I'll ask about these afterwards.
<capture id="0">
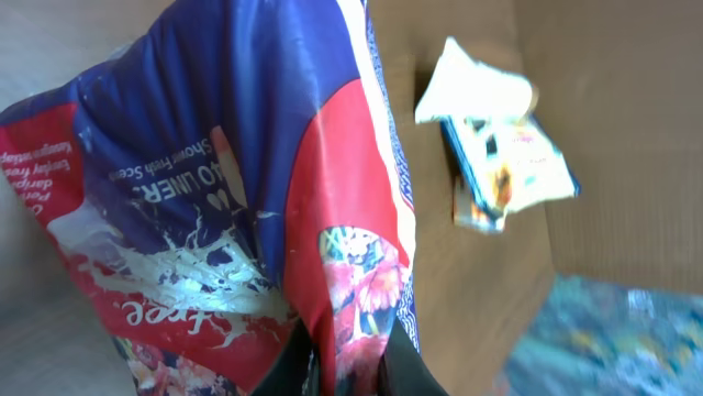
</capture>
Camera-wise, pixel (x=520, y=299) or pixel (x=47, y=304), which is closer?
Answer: Pixel (x=47, y=304) is nearer.
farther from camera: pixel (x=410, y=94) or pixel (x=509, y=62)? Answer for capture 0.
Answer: I think pixel (x=509, y=62).
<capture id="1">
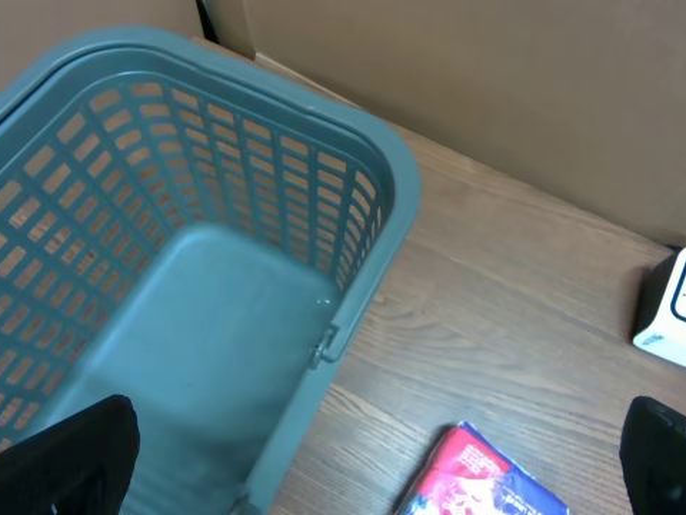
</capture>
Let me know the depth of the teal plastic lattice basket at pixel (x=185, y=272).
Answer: Close to 0.58 m.
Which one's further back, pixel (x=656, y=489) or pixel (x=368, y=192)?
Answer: Pixel (x=368, y=192) is further away.
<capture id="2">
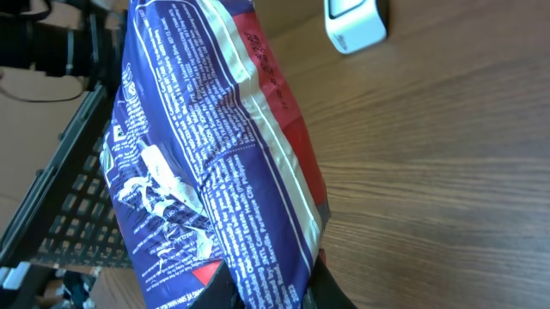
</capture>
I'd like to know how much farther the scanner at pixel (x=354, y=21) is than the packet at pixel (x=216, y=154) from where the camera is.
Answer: The scanner at pixel (x=354, y=21) is farther by 0.38 m.
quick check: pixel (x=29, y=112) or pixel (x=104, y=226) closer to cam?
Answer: Closer: pixel (x=104, y=226)
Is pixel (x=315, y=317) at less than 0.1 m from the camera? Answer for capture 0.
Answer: Yes
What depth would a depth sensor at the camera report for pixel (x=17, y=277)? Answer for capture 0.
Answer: The camera is 0.16 m from pixel (x=17, y=277).
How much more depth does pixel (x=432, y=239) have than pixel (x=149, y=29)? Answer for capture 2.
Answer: Approximately 0.20 m.
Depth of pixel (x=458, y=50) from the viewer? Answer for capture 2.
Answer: Pixel (x=458, y=50) sits about 0.36 m away.
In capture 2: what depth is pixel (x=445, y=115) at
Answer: About 0.33 m from the camera.
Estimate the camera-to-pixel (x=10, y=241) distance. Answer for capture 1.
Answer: Depth: 0.40 m.
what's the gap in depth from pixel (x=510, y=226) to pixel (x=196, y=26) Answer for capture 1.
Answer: Pixel (x=196, y=26) is farther by 0.20 m.
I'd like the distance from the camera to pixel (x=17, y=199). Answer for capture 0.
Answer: It's about 0.17 m away.
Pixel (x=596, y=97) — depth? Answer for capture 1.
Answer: 0.51 m, roughly.
